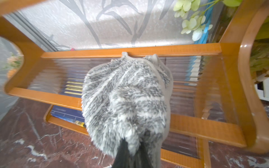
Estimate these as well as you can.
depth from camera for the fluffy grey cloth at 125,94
~87 millimetres
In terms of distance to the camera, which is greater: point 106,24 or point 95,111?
point 106,24
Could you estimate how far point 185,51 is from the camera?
~169 millimetres
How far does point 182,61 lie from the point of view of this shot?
~166 millimetres
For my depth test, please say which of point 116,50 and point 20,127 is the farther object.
point 20,127
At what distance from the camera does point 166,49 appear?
~183 millimetres
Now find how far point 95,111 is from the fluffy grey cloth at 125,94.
~37 millimetres
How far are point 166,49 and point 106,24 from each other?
~371 millimetres
